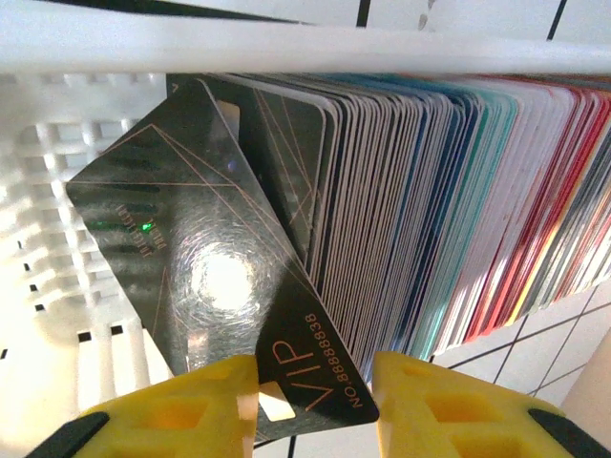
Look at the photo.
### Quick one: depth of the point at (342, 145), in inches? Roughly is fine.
3 in

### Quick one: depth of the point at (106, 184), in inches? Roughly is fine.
4 in

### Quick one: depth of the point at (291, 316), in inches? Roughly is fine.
3 in

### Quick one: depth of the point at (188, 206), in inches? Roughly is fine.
3 in

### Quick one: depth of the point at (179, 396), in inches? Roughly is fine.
3 in

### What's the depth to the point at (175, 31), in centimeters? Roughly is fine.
6 cm

